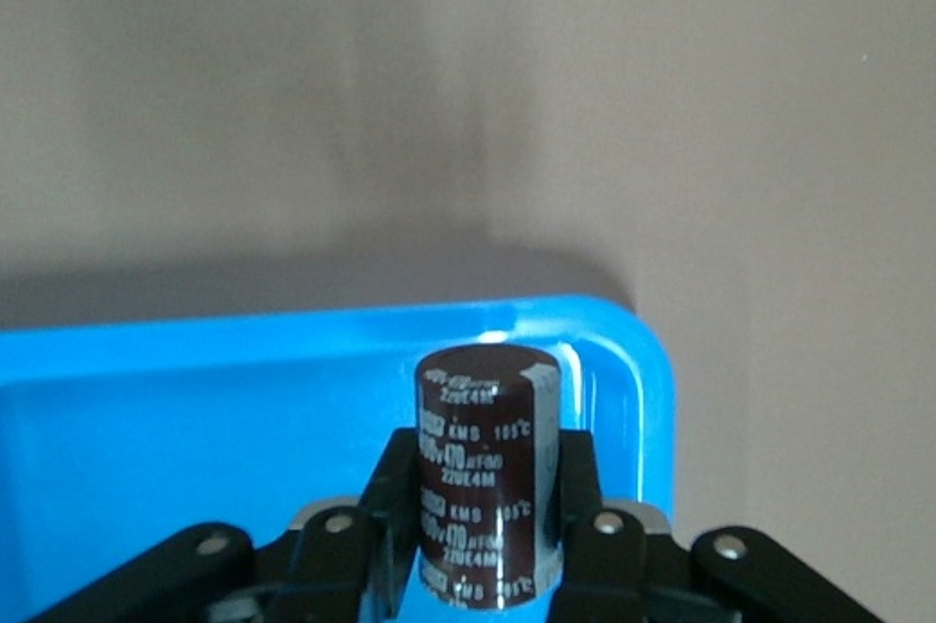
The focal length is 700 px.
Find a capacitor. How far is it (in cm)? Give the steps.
Location: (485, 395)
Endpoints: (488, 345), (490, 609)
Size in pixels = √((490 - 488)² + (609 - 345)²) = 264 px
True size ≈ 5.1 cm
Depth = focal length · true size / size in pixels = 700 · 5.1 / 264 = 13.5 cm
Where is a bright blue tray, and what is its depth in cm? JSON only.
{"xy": [106, 438], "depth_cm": 22.4}
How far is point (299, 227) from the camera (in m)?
0.225
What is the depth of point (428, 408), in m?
0.134
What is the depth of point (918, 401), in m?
0.283
